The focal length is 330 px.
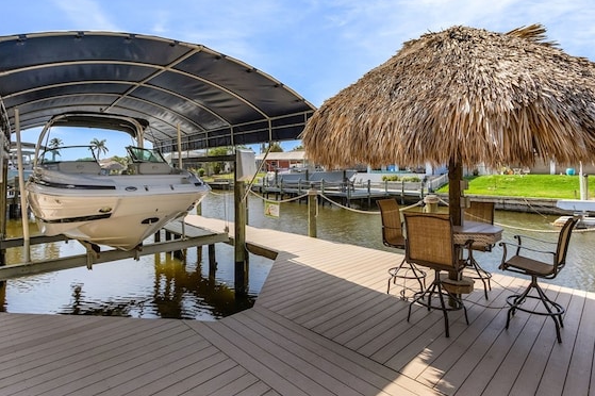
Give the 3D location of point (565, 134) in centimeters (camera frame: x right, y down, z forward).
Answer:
(192, -45, 231)

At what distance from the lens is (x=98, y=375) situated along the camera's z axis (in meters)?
2.48

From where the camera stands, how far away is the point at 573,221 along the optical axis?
2.76 metres

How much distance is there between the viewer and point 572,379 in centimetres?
224

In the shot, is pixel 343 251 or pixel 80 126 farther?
pixel 343 251

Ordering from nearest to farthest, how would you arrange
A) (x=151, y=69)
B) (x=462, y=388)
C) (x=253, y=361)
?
(x=462, y=388), (x=253, y=361), (x=151, y=69)

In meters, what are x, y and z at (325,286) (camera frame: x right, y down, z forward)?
(0.37, 1.16, 4.32)

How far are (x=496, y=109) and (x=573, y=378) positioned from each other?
1971mm

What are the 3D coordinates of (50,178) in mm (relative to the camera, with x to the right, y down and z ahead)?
(-2902, -231, 3968)

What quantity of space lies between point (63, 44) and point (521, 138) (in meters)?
4.64

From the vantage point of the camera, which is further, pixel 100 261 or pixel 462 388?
pixel 100 261

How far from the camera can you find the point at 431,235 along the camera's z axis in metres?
3.00

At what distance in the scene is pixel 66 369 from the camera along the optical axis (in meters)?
2.56

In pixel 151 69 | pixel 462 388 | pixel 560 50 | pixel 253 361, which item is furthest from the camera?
pixel 151 69

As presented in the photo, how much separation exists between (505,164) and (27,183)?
5.91m

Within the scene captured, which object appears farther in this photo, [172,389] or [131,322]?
[131,322]

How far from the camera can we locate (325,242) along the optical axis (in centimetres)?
695

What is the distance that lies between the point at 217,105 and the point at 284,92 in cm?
167

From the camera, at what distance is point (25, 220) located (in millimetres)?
4088

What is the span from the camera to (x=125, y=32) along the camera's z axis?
149 inches

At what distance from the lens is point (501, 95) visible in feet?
8.14

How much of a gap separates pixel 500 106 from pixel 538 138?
370 mm

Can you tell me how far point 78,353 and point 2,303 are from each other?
4022 millimetres
